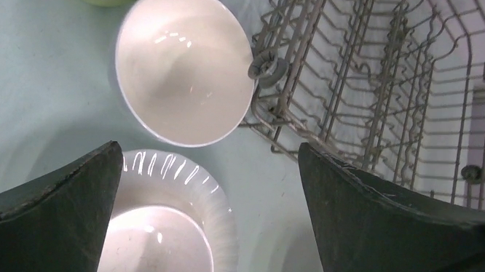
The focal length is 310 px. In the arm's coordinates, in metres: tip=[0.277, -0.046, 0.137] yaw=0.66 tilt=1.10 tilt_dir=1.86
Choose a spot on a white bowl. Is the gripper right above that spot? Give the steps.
White bowl: at (183, 46)
Where the gripper would land: (133, 148)
Gap right in the picture ~ 0.051 m
Gap up in the picture ~ 0.089 m
Picture right, in the arm's axes = (cos(yaw), sin(yaw)) = (cos(0.66), sin(0.66)) = (0.790, 0.613)
Picture up, in the arm's axes = (-sin(yaw), cos(yaw)) = (-0.613, 0.790)
Move = gap right * picture right + gap up * picture up = 0.051 * (0.790, 0.613) + 0.089 * (-0.613, 0.790) = (-0.014, 0.102) m
Goal = tip + move = (0.277, -0.046) + (-0.014, 0.102) = (0.263, 0.056) m
Length of the move = sqrt((-0.014)**2 + 0.102**2) = 0.103 m
Lined up (within 0.02 m)? 0.103 >= 0.02, so no
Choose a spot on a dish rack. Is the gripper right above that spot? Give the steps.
Dish rack: at (371, 70)
Where the gripper would land: (133, 148)
Gap right in the picture ~ 0.407 m
Gap up in the picture ~ 0.118 m
Picture right, in the arm's axes = (cos(yaw), sin(yaw)) = (cos(0.66), sin(0.66)) = (0.790, 0.613)
Picture up, in the arm's axes = (-sin(yaw), cos(yaw)) = (-0.613, 0.790)
Move = gap right * picture right + gap up * picture up = 0.407 * (0.790, 0.613) + 0.118 * (-0.613, 0.790) = (0.249, 0.343) m
Goal = tip + move = (0.277, -0.046) + (0.249, 0.343) = (0.526, 0.297) m
Length of the move = sqrt(0.249**2 + 0.343**2) = 0.424 m
Lined up (within 0.02 m)? 0.424 >= 0.02, so no
